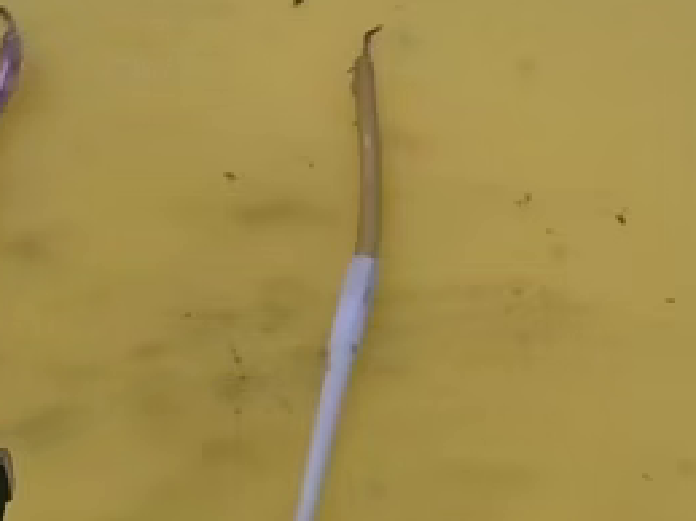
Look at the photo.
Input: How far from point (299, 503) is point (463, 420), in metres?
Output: 0.026 metres
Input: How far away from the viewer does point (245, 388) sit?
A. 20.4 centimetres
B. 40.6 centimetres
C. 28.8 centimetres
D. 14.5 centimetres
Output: D. 14.5 centimetres
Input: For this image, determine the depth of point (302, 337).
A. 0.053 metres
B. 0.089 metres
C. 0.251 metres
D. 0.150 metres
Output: D. 0.150 metres
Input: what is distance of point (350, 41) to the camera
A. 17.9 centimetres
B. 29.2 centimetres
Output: A. 17.9 centimetres
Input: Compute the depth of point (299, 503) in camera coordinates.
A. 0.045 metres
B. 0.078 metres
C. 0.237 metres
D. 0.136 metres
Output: D. 0.136 metres
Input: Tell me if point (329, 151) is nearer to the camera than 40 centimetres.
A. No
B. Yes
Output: B. Yes
